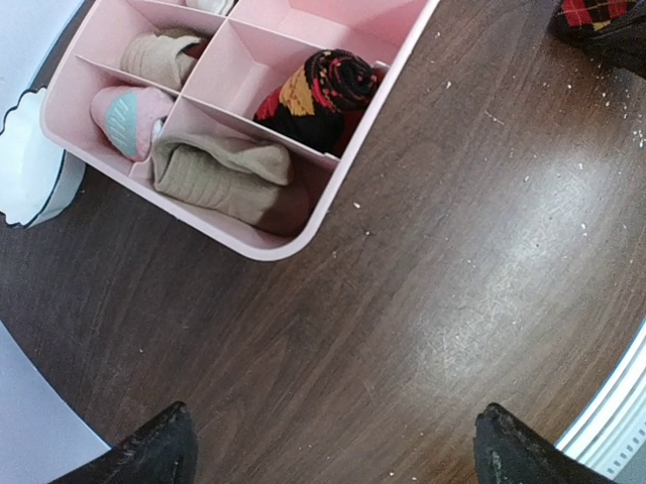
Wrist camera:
Q: Say whether the small white bowl near (41,178) is left of the gripper. Write 1 for yes and 0 for no.
A: 1
Q: How much more forward travel do the fingers need to be level with the small white bowl near (41,178)?
A: 20.6 cm.
Q: Are the gripper fingertips closer than 9 cm to the tray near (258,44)? Write 1 for yes and 0 for no.
A: 0
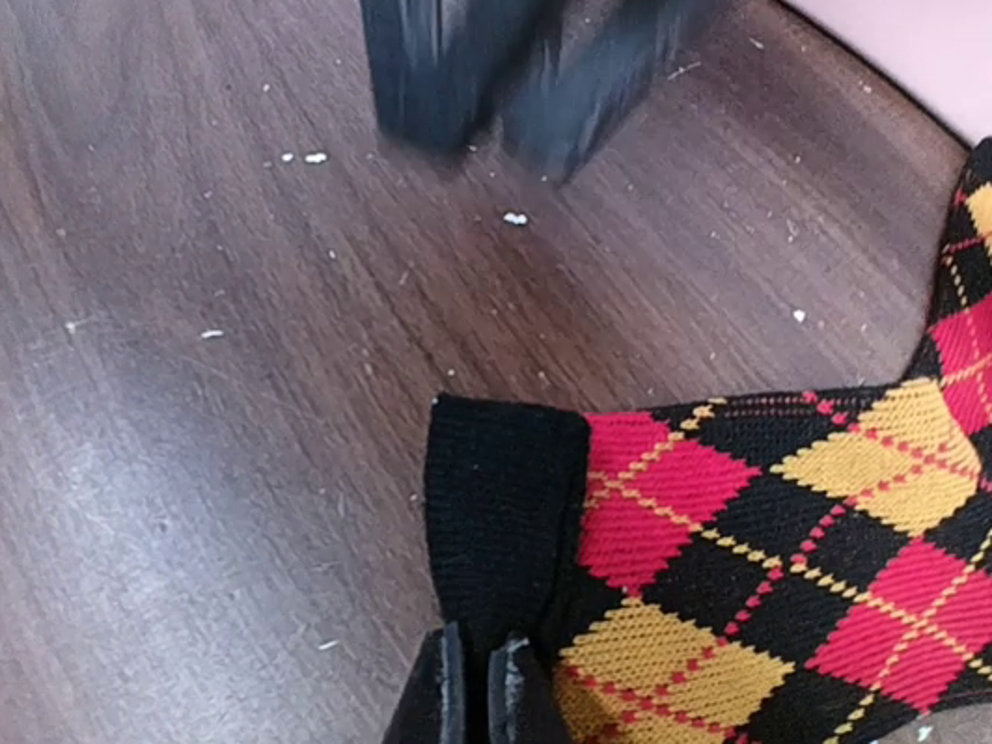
Q: Say whether the argyle sock is left of the gripper. Write 1 for yes and 0 for no.
A: 0
Q: How much more forward travel do the fingers need to be level with the argyle sock?
A: 1.1 cm.
